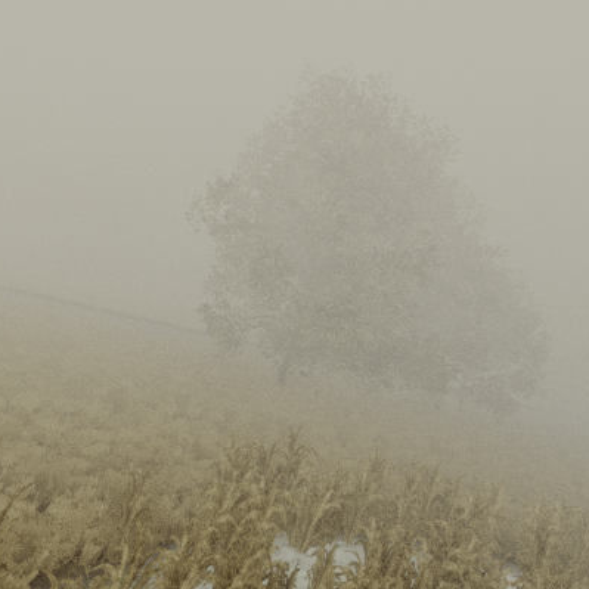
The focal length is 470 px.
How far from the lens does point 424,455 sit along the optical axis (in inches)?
803

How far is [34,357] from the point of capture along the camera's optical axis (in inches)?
721

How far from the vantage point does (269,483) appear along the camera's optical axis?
9.20 metres

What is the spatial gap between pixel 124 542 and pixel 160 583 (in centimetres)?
243

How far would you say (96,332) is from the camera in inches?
1095

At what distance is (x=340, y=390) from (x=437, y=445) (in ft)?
28.4

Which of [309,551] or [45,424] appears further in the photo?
[45,424]

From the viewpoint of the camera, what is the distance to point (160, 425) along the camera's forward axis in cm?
1377

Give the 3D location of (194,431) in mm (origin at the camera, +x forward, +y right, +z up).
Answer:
(13951, -2858, -3780)

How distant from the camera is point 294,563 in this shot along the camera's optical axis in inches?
404

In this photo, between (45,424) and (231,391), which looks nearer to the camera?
(45,424)

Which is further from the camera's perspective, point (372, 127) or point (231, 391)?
point (372, 127)

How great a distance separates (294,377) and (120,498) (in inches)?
888

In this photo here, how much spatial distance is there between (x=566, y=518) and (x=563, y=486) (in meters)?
11.4

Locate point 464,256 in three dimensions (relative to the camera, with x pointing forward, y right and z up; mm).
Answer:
(32562, 11634, 2817)

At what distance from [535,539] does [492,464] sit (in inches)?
428

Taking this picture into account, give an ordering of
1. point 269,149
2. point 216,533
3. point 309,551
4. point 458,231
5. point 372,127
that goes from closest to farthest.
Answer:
1. point 216,533
2. point 309,551
3. point 372,127
4. point 269,149
5. point 458,231

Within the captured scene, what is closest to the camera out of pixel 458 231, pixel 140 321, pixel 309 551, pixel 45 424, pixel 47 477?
pixel 47 477

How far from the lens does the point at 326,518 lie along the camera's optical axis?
406 inches

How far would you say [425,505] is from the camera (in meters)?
12.3

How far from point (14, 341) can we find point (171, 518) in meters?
14.3
